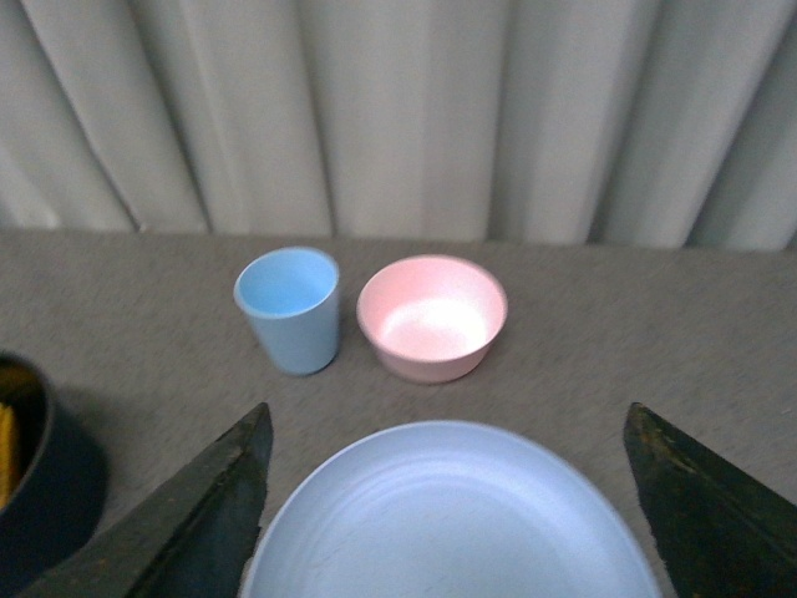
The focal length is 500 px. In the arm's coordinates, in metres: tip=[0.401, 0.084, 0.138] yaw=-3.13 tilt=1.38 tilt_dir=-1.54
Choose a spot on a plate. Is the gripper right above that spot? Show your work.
Plate: at (461, 510)
Where the gripper would land: below the picture
Gap right in the picture ≈ 0.015 m
Gap up in the picture ≈ 0.093 m
Picture right, in the arm's axes = (cos(yaw), sin(yaw)) = (cos(-3.13), sin(-3.13)) = (-1.000, -0.012)
Picture up, in the arm's axes = (-sin(yaw), cos(yaw)) = (0.012, -1.000)
Move = gap right · picture right + gap up · picture up = 0.015 · (-1.000, -0.012) + 0.093 · (0.012, -1.000) = (-0.014, -0.093) m
Target = tip + move = (0.401, 0.084) + (-0.014, -0.093) = (0.387, -0.009) m
Length of the move = √((-0.014)² + (-0.093)²) = 0.094 m
Lined up (within 0.02 m)? 0.094 ≥ 0.02, so no
